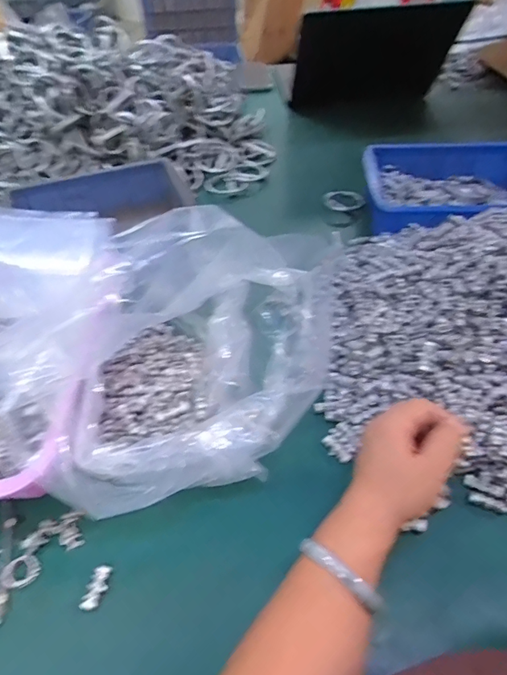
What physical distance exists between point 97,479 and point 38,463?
4.5 centimetres

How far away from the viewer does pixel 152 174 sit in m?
0.69

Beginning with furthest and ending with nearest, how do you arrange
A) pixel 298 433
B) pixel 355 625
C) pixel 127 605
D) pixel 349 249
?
pixel 349 249
pixel 298 433
pixel 127 605
pixel 355 625

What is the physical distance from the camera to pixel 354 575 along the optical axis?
0.977ft

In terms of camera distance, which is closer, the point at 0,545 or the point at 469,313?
the point at 0,545

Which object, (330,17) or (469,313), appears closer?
(469,313)

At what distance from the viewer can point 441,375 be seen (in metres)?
0.43

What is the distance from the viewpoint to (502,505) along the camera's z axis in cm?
38.7

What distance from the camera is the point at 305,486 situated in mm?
415

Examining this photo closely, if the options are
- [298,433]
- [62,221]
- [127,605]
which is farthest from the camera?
[62,221]

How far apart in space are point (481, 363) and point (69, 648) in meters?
0.42

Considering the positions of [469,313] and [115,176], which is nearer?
[469,313]

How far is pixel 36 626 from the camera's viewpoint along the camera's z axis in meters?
0.34

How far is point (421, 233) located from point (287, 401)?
0.29 metres

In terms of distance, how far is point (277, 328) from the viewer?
0.48 m

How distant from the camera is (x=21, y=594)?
1.170 feet

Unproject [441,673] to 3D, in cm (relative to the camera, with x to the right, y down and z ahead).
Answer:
(11.6, 20.7, 27.4)

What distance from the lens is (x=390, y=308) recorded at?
0.49 metres

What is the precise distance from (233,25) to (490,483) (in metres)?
2.42

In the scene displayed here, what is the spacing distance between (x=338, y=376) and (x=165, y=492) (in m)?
0.21

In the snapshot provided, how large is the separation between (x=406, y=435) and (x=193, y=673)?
0.766 ft

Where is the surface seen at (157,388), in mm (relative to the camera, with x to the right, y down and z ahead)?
(-89, 48, 426)

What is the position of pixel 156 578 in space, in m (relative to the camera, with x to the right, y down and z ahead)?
(-0.078, 0.194, 0.363)
